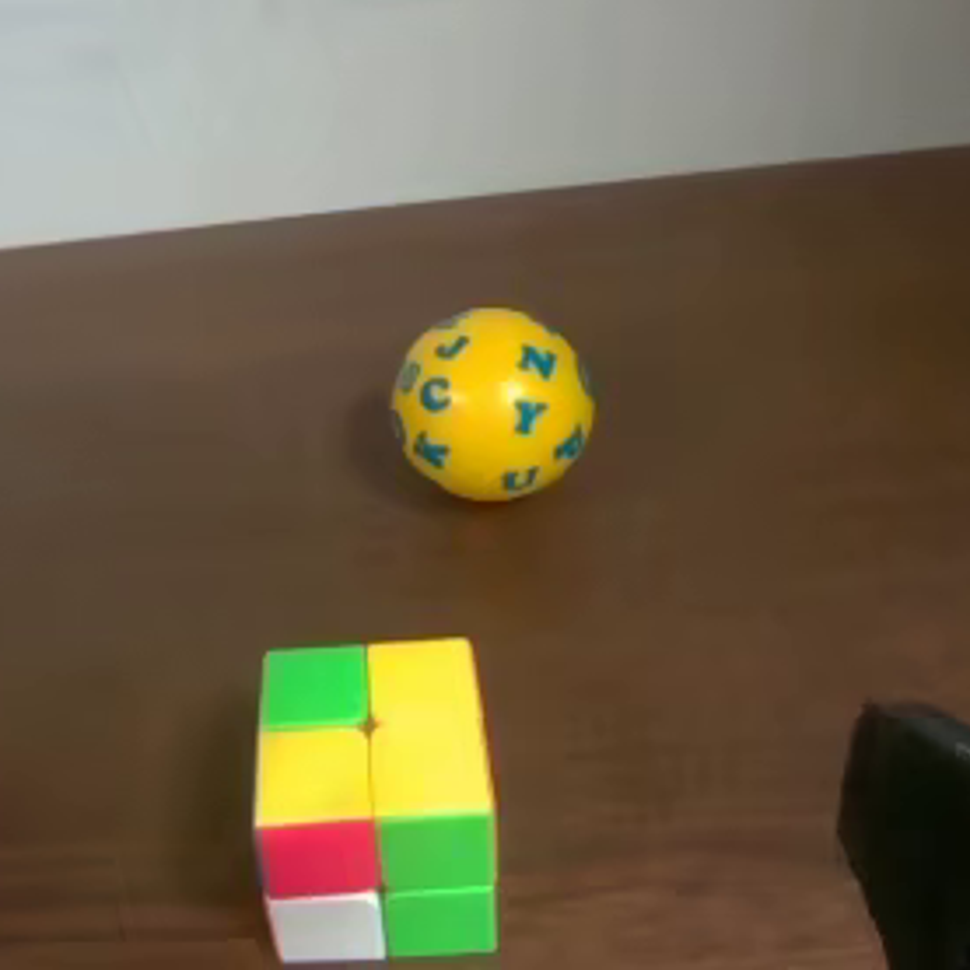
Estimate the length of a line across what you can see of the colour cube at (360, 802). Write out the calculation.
Real size ≈ 4.8 cm
Opposite edges: (256, 810), (490, 793)
Size in the image = √((490 - 256)² + (810 - 793)²) = 235 px
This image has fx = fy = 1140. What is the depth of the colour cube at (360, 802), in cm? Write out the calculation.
Depth = focal length · real size / size in the image = 1140 · 4.8 / 235 = 23.3 cm
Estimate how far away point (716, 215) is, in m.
0.582
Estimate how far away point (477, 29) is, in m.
0.585
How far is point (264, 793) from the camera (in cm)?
23.6
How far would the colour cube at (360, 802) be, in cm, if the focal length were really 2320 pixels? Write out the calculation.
Depth = focal length · real size / size in the image = 2320 · 4.8 / 235 = 47.4 cm
